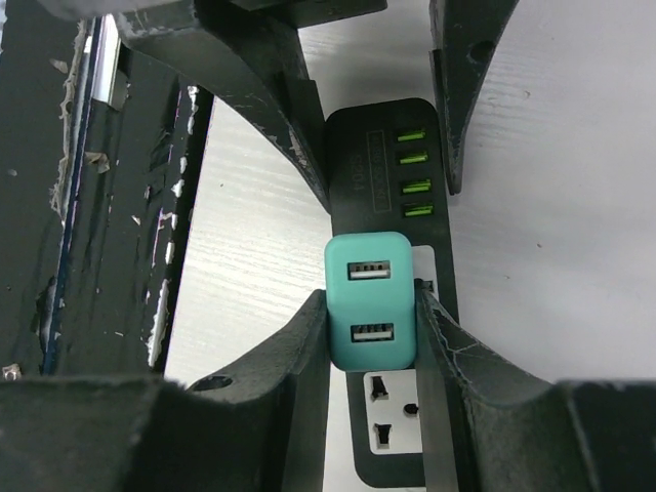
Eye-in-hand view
[request] For a two-finger grasp, how wide is the plug at pixel <369, 256>? A rough figure will do.
[reply] 1 inch or so.
[request] depth from camera for the plug at pixel <369, 256>
A rough figure will do.
[reply] 5 inches or so.
